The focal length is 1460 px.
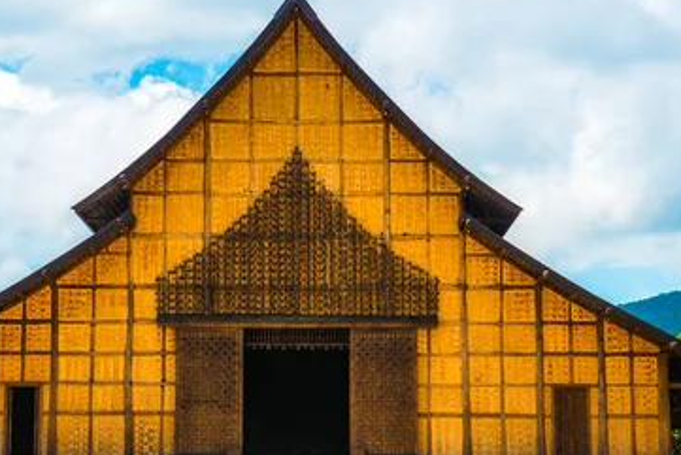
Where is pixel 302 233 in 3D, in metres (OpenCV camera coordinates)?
(-0.77, 0.12, 29.87)

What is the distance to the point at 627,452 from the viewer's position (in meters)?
29.5

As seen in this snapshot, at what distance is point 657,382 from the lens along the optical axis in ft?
97.4

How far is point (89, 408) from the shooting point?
29.3m

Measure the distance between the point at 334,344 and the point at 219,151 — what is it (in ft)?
15.3

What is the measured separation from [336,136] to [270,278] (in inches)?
130

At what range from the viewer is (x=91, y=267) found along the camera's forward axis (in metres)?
29.6

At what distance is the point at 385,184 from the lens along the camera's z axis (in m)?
30.3

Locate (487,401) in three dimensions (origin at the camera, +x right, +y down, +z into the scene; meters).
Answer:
(2.97, 3.51, 29.58)

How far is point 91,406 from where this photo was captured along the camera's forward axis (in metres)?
29.3

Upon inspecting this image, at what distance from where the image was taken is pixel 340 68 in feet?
100

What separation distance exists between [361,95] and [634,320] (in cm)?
723

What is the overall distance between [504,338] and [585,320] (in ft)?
5.59

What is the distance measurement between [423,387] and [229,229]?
5.10 metres

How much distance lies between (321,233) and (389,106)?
3.00 metres

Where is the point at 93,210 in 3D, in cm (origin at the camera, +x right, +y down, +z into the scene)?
(-546, -38, 3205)

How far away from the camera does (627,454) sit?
96.9 ft

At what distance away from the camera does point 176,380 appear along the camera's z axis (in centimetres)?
2945
